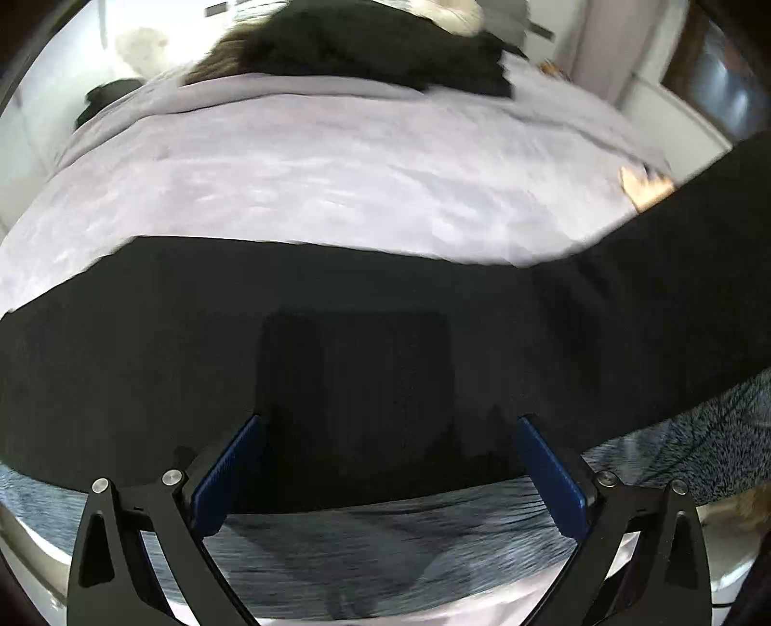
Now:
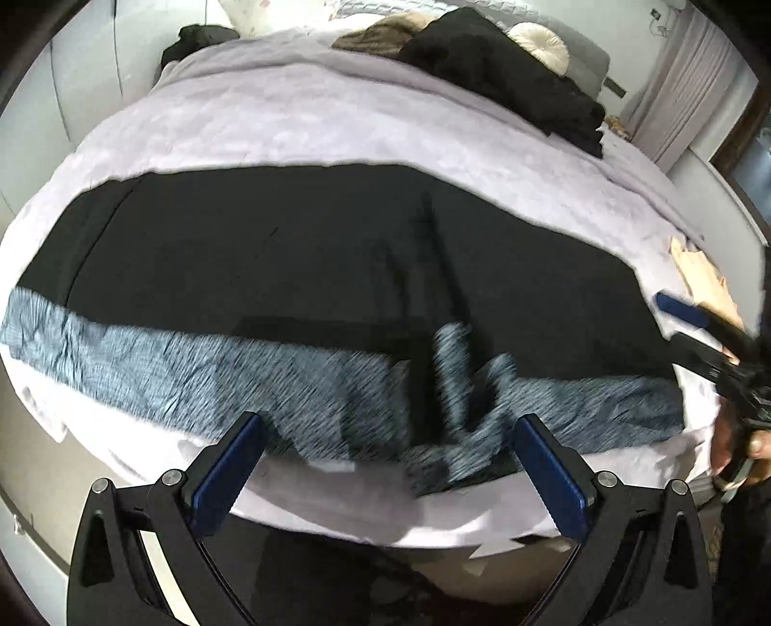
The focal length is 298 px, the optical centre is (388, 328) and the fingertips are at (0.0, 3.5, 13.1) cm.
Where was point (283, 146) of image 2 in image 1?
[91, 242]
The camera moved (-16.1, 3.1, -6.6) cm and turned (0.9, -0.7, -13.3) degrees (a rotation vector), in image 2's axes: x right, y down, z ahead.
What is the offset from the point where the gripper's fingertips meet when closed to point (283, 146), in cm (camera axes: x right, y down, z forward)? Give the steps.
Match in image 1: (91, 242)
Lens distortion: too large to triangulate
Estimated depth: about 22.3 cm
Right of the camera: about -9.7 cm
Down from the camera: about -16.6 cm
From the fingertips = (right, down, depth) - fingertips = (-9.7, -16.6, 22.3) - (0.0, 3.5, 13.1) = (-9.7, -20.1, 9.2) cm
Would closing now pinch that exact spot? no
